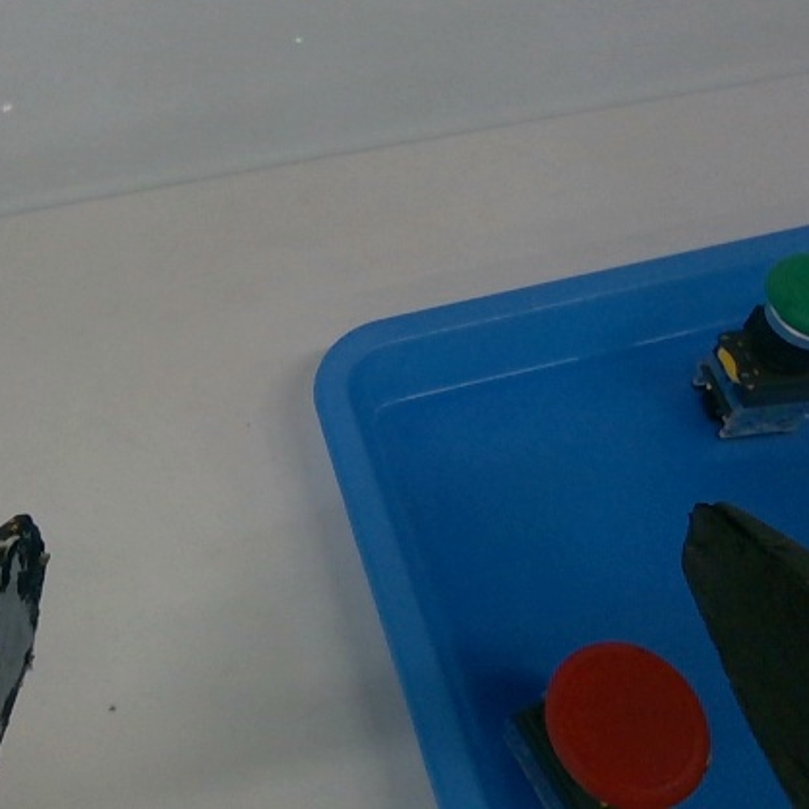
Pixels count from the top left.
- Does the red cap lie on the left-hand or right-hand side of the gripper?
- Right, I think.
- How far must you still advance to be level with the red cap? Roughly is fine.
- That'd be 4 cm.
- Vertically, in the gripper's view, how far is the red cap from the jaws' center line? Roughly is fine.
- The red cap is 10 cm down.
